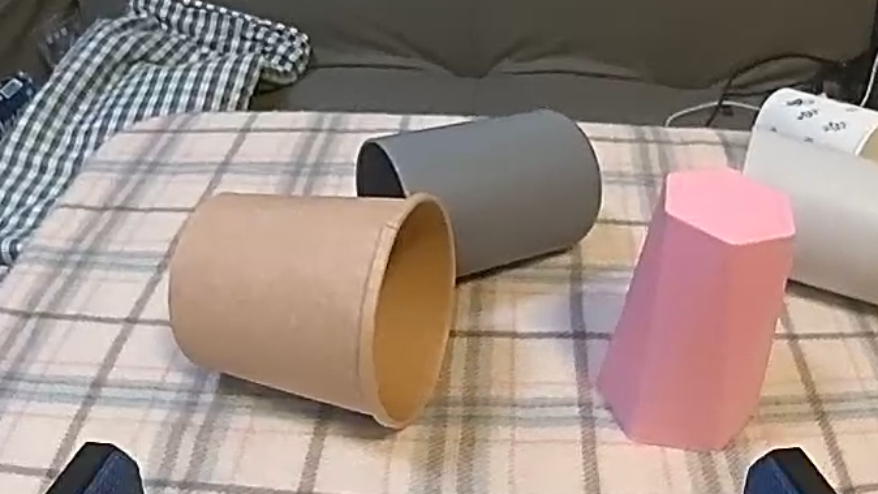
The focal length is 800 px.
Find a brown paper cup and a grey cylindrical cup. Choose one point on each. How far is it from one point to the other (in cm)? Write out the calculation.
Brown paper cup: pixel (314, 300), depth ≈ 26.7 cm
Grey cylindrical cup: pixel (483, 193), depth ≈ 35.1 cm
Offset across the image ≈ 7.3 cm
Depth offset = 35.1 − 26.7 = 8.4 cm
Straight-line distance = √(offset across the image² + depth offset²) = √(7.3² + 8.4²) = 11.1 cm
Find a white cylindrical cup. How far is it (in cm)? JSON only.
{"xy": [840, 215], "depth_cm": 34.6}
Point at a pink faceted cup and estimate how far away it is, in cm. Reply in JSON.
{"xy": [693, 329], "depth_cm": 27.1}
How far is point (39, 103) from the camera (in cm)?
83.3
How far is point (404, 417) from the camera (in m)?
0.30
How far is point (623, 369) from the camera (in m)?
0.30
